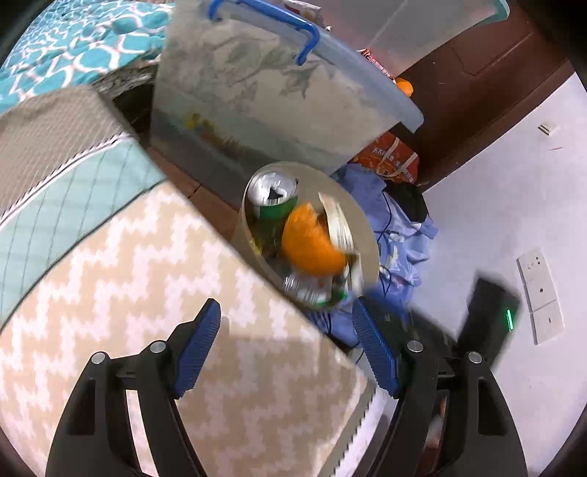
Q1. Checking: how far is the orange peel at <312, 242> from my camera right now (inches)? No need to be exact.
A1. 8 inches

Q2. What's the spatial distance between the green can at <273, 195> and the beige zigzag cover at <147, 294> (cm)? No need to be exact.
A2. 16 centimetres

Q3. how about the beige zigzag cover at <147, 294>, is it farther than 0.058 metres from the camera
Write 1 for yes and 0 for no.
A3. 1

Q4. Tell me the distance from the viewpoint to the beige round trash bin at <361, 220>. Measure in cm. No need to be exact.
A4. 34 centimetres

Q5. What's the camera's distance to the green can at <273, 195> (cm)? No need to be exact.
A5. 24 centimetres

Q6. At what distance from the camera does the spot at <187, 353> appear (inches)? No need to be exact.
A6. 3 inches

